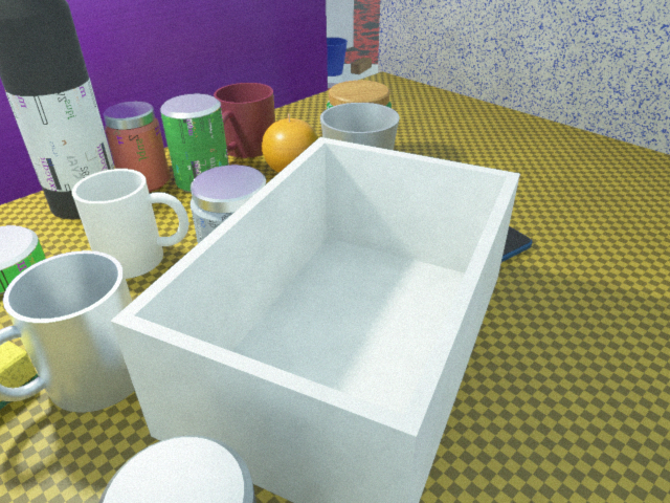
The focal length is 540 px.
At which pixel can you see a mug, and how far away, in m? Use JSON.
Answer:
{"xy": [68, 343], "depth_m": 0.382}

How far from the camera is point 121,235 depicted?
1.746 feet

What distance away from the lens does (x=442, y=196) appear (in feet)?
1.711

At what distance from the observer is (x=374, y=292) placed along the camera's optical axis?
1.756 ft

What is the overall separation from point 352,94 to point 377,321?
1.048 feet

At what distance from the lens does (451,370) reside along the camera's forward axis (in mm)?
350

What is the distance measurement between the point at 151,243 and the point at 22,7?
0.853 feet

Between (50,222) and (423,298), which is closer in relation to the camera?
(423,298)

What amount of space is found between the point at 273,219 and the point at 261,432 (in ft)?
0.681

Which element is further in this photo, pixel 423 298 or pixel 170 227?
pixel 170 227

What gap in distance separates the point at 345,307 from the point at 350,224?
4.31 inches

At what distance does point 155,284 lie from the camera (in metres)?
0.365

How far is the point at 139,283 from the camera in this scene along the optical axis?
0.555 meters

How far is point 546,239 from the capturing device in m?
0.612

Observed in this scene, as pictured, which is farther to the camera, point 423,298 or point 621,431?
point 423,298

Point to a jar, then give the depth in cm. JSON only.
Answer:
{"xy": [137, 141], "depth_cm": 66.2}

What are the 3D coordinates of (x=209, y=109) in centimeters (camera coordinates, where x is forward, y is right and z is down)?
(65.2, -15.2, -17.3)

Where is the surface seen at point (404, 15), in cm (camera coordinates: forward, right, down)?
(100.3, 12.9, -43.9)

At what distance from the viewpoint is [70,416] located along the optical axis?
0.422 meters
